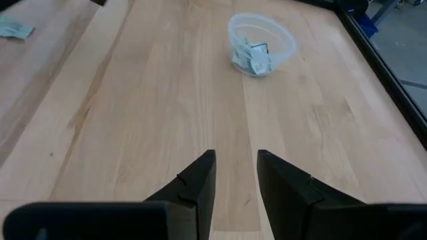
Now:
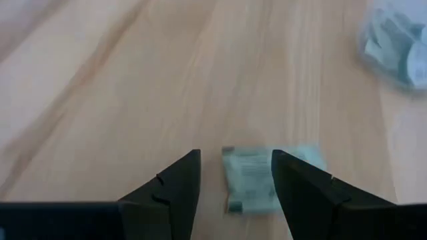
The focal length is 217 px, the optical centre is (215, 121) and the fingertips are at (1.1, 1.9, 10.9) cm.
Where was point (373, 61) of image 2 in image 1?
[237, 65]
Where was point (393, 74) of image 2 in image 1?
[247, 70]
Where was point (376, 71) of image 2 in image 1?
[240, 69]
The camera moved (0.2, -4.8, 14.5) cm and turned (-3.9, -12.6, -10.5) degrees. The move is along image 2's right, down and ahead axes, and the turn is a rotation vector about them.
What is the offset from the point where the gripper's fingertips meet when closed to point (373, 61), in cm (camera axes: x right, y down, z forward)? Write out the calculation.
Same point in image 1: (237, 65)
Lens distortion: small
Corrected for the turn = (237, 65) rotated by (3.9, 12.6, 10.5) degrees = (300, 55)
Parallax in x = 300 - 373 = -73 px
Pixels from centre = 300 - 215 = 85 px
Depth = (focal length * move right - pixels from centre * move ahead) / parallax = (217 * 0.2 - 85 * 14.5) / (-73) = (43.4 - 1232.5) / (-73) = -1189.1 / (-73) = 16.3 cm
Right of the camera ≈ 12.1 cm
Down from the camera ≈ -4.5 cm
From the fingertips = (right, down, depth) - fingertips = (12.1, -4.5, 16.3) - (1.1, 1.9, 10.9) = (11.0, -6.4, 5.4) cm
Between the fingers? no
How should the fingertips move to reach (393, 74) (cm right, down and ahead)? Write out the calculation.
Same point in image 1: (247, 70)
Lens distortion: small
Corrected for the turn = (247, 70) rotated by (3.9, 12.6, 10.5) degrees = (310, 62)
Parallax in x = 310 - 393 = -83 px
Pixels from centre = 310 - 215 = 95 px
Depth = (focal length * move right - pixels from centre * move ahead) / parallax = (217 * 0.2 - 95 * 14.5) / (-83) = (43.4 - 1377.5) / (-83) = -1334.1 / (-83) = 16.1 cm
Right of the camera ≈ 13.4 cm
Down from the camera ≈ -3.5 cm
From the fingertips = (right, down, depth) - fingertips = (13.4, -3.5, 16.1) - (1.1, 1.9, 10.9) = (12.3, -5.4, 5.2) cm
Between the fingers? no
